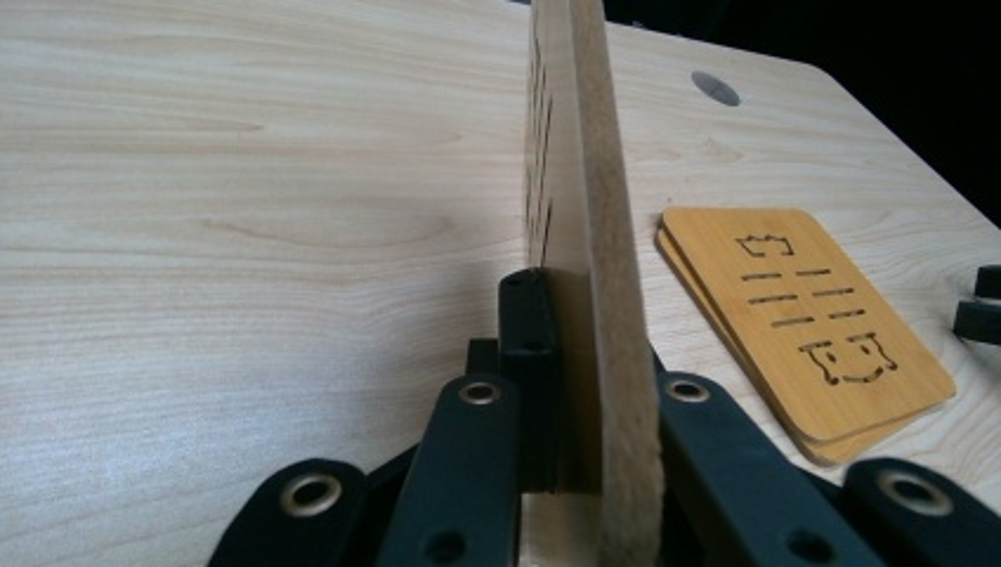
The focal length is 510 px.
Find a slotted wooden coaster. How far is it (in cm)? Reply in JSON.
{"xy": [848, 376], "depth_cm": 25.3}
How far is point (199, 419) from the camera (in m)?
0.150
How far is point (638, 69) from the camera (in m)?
0.412
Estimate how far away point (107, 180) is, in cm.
18.6
